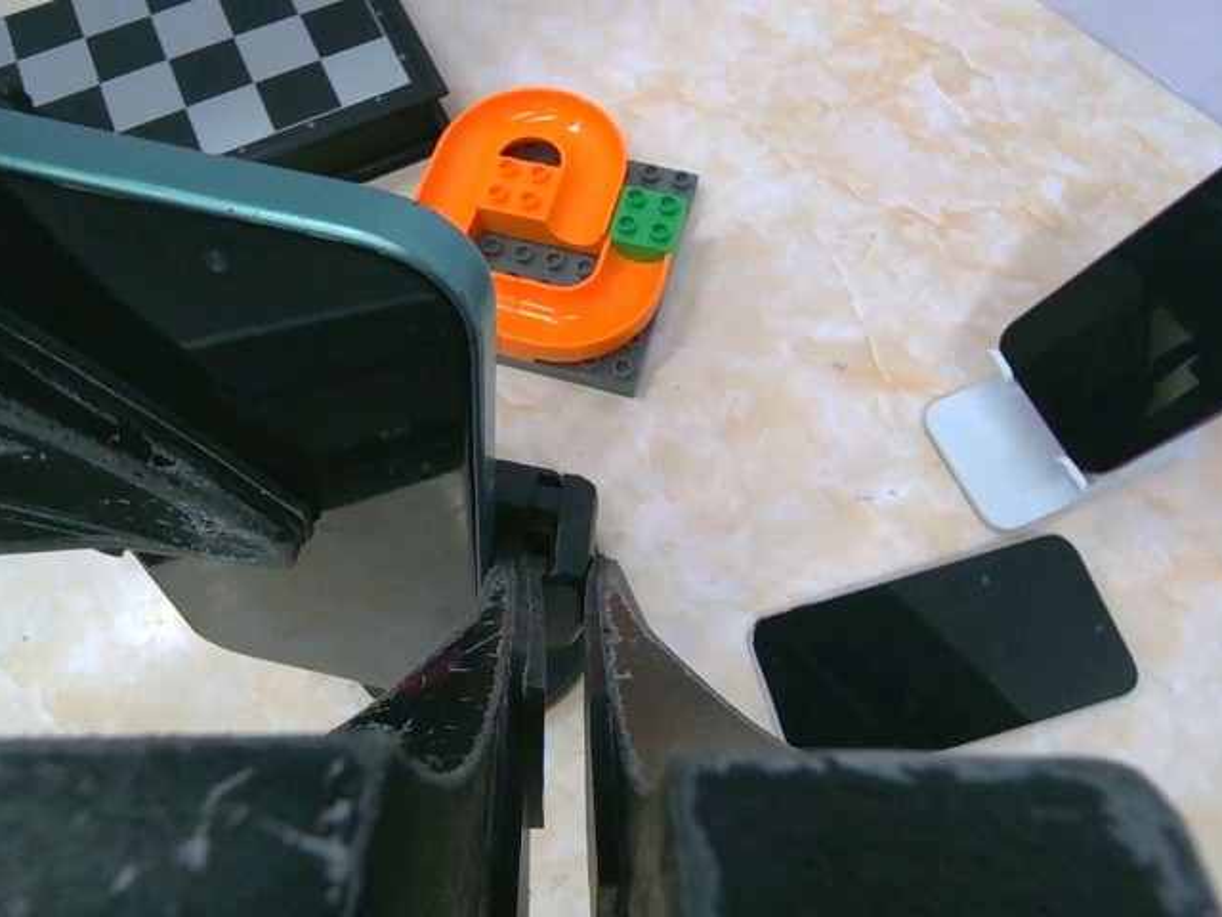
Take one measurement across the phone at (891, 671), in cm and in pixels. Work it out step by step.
Real size ≈ 14.6 cm
Edges: (771, 707), (1106, 609)
Size in the image = √((1106 − 771)² + (707 − 609)²) = 349 px
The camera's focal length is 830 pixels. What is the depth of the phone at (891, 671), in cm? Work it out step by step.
Distance from the camera = focal length × real size ÷ size in the image = 830 × 14.6 ÷ 349 = 34.7 cm
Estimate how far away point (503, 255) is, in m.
0.406
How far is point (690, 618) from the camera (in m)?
0.352
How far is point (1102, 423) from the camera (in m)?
0.312
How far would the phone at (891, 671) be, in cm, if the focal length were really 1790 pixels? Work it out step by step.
Distance from the camera = focal length × real size ÷ size in the image = 1790 × 14.6 ÷ 349 = 74.9 cm
